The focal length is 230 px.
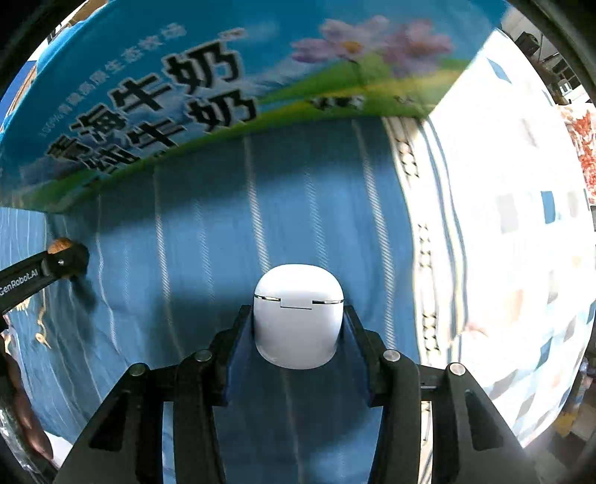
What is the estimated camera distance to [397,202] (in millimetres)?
131

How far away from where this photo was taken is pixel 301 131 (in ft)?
0.445

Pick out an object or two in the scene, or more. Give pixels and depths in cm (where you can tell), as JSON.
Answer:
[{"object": "white earbud case", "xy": [298, 317], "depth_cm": 10.7}, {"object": "milk carton box", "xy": [148, 93]}, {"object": "striped blue cloth", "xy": [208, 231], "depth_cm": 14.0}]

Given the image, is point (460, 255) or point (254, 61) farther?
point (460, 255)

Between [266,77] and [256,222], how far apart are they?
0.083 metres

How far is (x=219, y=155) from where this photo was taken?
14.0 centimetres

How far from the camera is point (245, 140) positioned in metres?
0.138

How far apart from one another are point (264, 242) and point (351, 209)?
0.056 m

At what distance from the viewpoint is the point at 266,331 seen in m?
0.109

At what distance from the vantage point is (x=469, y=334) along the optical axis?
126mm

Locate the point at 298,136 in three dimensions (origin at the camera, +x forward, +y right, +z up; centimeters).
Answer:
(13.6, 0.1, 7.6)

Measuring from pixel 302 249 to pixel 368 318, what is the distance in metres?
0.058

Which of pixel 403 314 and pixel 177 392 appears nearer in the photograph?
pixel 177 392

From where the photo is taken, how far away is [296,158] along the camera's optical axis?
0.136 meters

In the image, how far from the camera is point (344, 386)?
128 millimetres

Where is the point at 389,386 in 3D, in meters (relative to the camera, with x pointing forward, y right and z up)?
(0.061, 0.030, -0.043)

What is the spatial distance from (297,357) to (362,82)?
148 mm

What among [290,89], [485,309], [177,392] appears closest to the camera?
[177,392]
